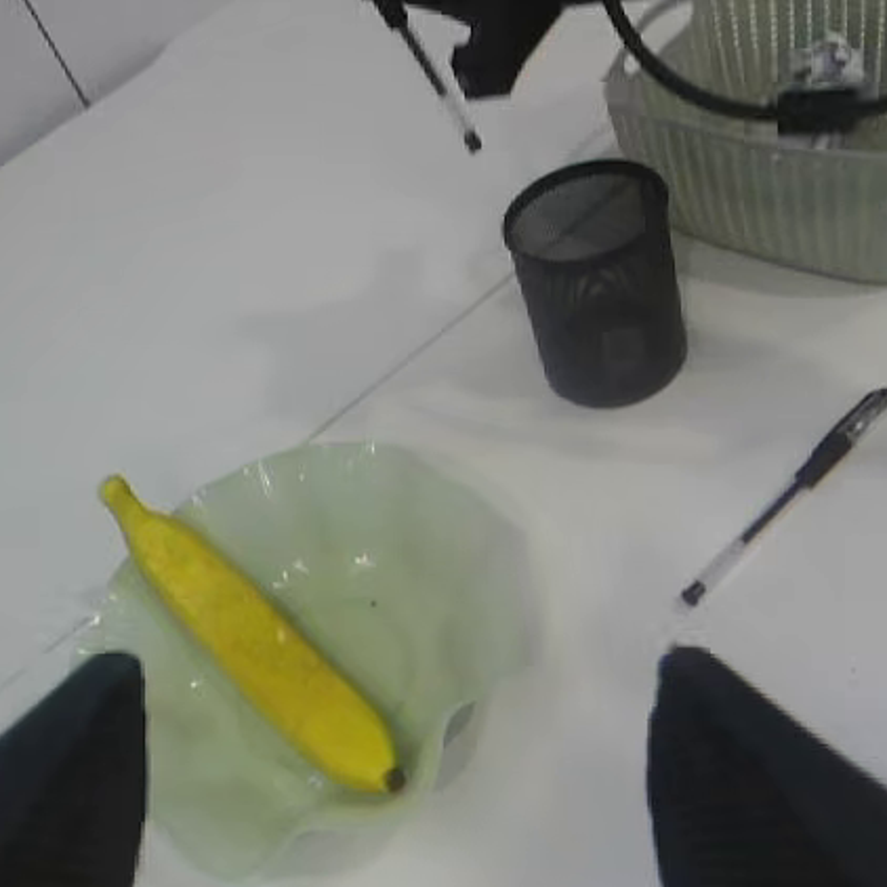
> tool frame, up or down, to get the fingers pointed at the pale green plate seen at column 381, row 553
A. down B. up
A
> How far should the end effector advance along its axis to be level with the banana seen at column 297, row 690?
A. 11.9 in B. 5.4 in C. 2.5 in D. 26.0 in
A
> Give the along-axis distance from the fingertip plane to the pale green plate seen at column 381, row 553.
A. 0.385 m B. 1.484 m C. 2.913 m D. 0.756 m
A
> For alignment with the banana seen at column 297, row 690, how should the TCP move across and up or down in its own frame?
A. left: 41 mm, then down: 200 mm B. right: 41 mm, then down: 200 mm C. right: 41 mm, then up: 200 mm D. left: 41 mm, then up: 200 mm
A
